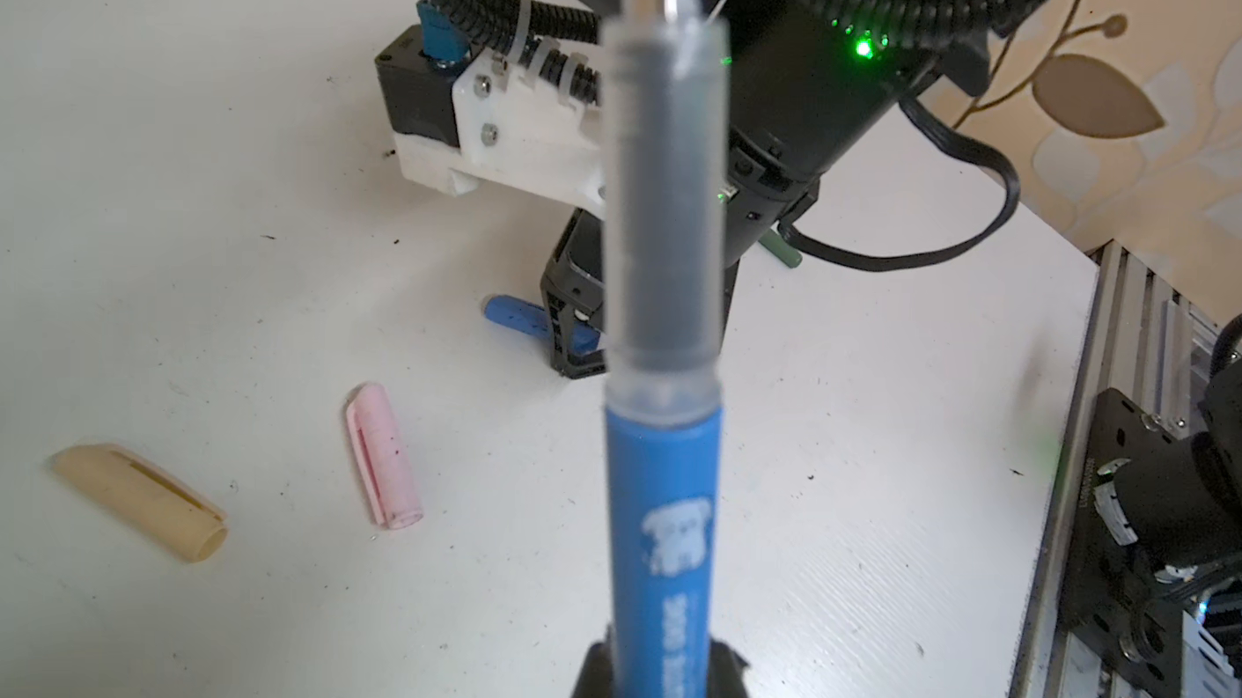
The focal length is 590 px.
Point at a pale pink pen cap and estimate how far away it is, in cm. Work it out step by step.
Pixel: (383, 465)
Endpoints: (359, 388), (402, 527)
Size in pixels = √((402 − 359)² + (527 − 388)²) = 145 px
True size ≈ 5.7 cm
Depth = focal length × true size ÷ size in pixels = 590 × 5.7 ÷ 145 = 23.2 cm
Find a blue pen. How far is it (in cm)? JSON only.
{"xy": [653, 597], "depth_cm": 6.2}
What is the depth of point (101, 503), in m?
0.21
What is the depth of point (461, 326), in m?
0.29
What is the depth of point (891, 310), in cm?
40.8
